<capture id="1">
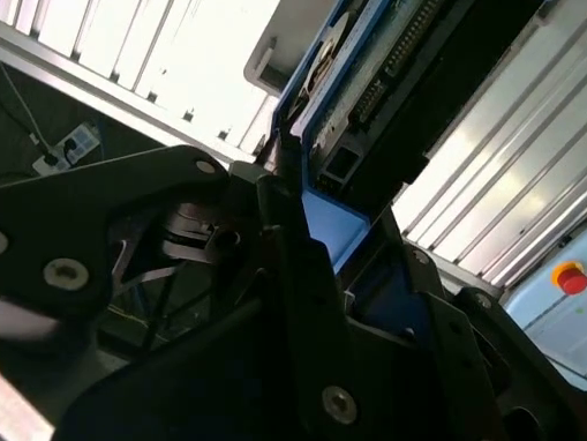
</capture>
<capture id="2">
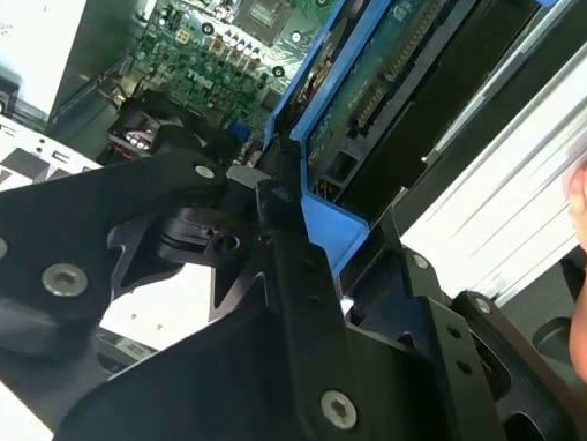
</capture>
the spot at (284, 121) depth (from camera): 20.0 centimetres
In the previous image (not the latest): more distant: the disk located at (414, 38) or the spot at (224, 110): The spot at (224, 110)
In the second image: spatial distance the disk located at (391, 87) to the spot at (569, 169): 46.8 centimetres
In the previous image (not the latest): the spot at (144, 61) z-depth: 44.3 centimetres
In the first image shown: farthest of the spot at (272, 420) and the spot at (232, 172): The spot at (232, 172)
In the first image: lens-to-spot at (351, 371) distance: 7.0 centimetres
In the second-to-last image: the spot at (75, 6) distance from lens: 41.5 centimetres
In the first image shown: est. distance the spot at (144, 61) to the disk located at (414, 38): 39.1 centimetres
